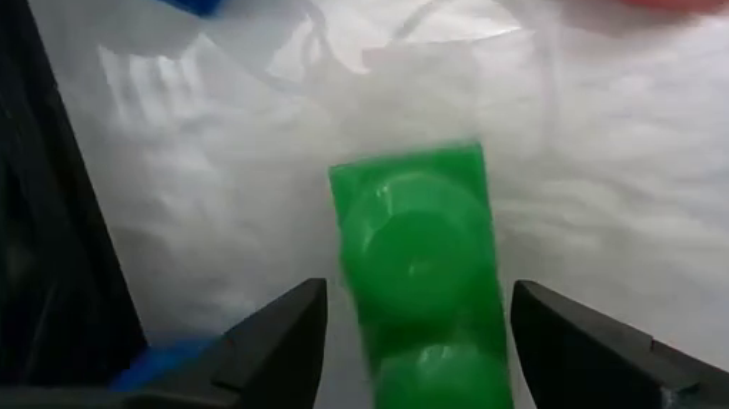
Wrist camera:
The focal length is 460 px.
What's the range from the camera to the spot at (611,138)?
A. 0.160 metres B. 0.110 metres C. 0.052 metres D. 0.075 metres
B. 0.110 metres
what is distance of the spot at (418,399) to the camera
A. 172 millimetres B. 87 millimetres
B. 87 millimetres
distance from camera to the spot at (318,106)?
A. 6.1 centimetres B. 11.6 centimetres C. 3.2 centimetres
B. 11.6 centimetres
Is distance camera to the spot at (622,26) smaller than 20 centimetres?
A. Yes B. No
A. Yes
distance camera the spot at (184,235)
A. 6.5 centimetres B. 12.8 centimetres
B. 12.8 centimetres
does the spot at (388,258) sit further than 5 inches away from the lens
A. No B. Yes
A. No
